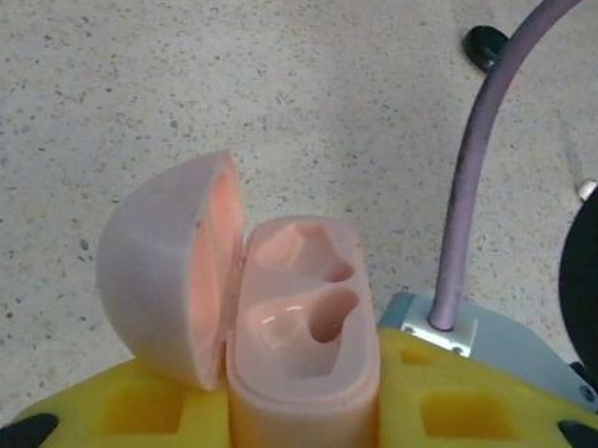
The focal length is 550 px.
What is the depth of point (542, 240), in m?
0.372
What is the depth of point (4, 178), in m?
0.246
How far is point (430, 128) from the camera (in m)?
0.389
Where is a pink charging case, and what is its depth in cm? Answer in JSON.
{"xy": [301, 363], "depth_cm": 7.1}
